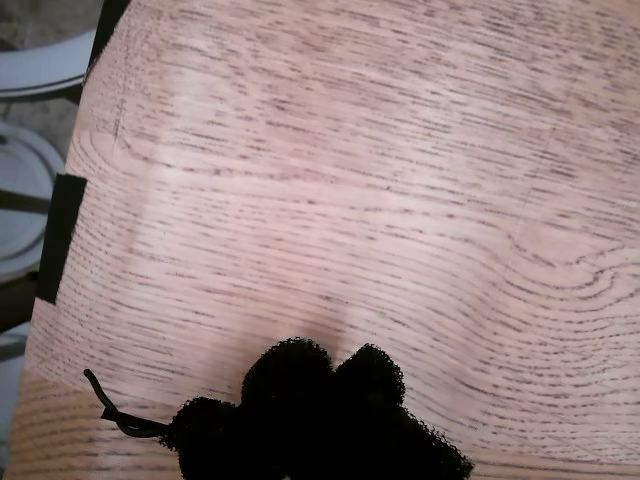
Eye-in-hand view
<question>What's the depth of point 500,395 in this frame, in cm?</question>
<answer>13 cm</answer>
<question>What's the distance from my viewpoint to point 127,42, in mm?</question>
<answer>123 mm</answer>
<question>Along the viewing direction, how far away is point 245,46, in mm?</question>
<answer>124 mm</answer>
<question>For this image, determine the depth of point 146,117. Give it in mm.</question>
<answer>121 mm</answer>
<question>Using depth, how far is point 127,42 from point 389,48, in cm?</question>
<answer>9 cm</answer>
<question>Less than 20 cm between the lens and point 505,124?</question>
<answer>yes</answer>
